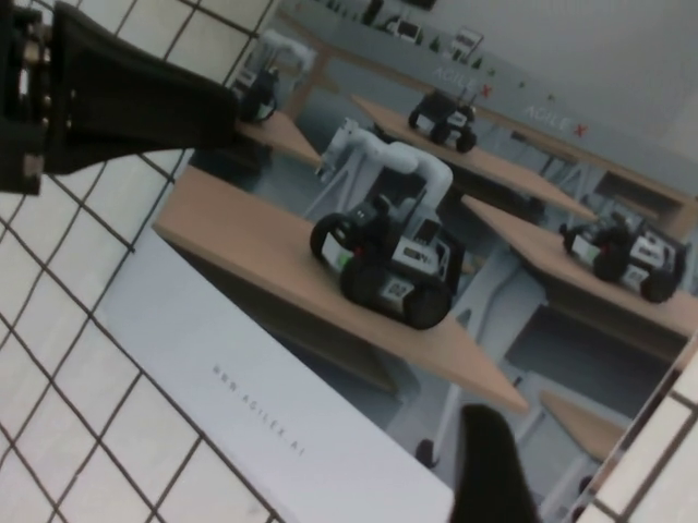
Pixel (646, 377) and pixel (44, 295): distance?
1: 0.598 metres
2: 0.288 metres
2
distance camera pixel (697, 95)
1: 0.213 metres
2: 0.108 metres
3: 0.299 metres
4: 0.152 metres
1
Checking: how far is pixel (575, 472) from pixel (697, 95)?
1: 0.041 metres
2: 0.128 metres
3: 0.073 metres
2
At what distance from the camera does pixel (646, 377) appear?
1: 0.208 metres
2: 0.370 metres
3: 0.117 metres
4: 0.066 metres
1
